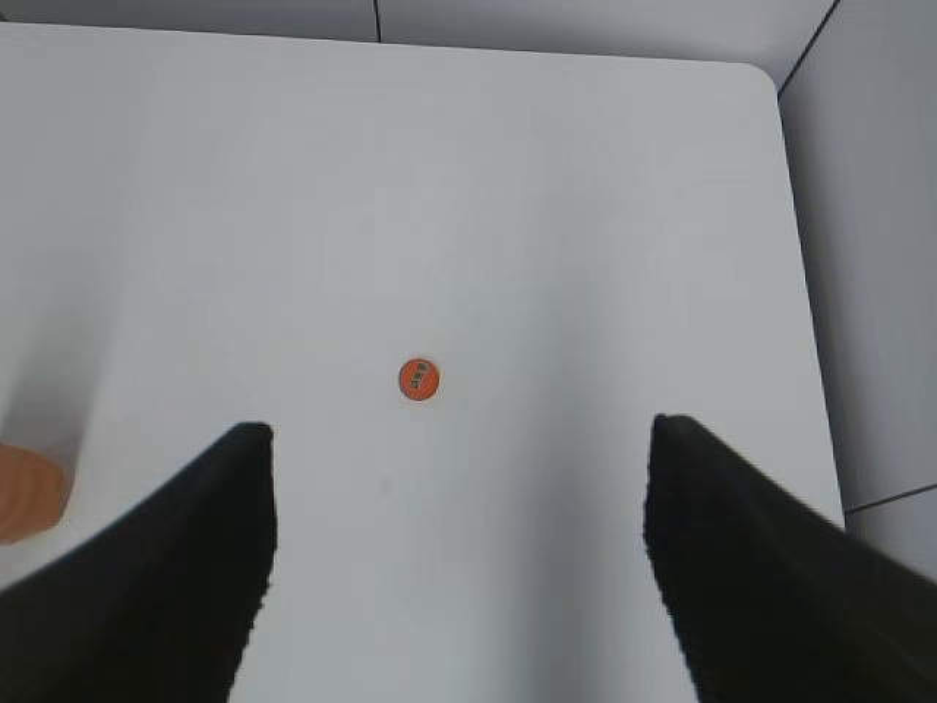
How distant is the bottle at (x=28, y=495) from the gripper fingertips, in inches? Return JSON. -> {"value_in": 17.3}
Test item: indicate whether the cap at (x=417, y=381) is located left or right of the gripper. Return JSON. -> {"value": "left"}
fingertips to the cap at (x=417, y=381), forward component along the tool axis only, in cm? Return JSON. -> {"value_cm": 36.5}
